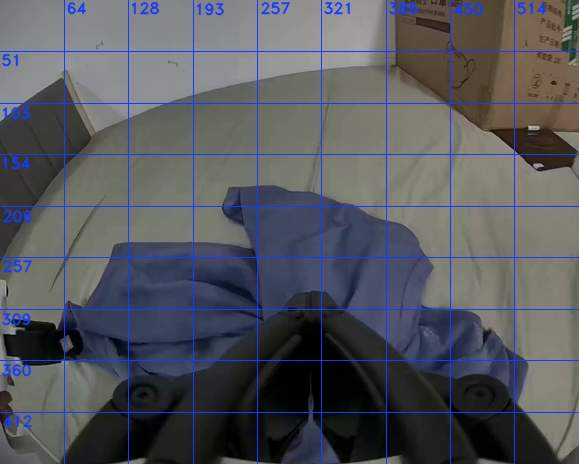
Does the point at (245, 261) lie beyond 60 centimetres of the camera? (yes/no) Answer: no
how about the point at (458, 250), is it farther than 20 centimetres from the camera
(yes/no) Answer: yes
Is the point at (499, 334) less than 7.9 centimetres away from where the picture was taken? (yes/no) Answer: no
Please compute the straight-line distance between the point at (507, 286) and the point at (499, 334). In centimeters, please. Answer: 6.2
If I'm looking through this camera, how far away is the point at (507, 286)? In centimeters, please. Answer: 20.6
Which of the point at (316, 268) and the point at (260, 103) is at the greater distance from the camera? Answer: point at (260, 103)
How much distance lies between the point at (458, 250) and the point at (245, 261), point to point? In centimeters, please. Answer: 25.4
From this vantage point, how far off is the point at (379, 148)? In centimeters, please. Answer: 40.5
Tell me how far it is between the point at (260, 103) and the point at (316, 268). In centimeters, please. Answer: 56.3
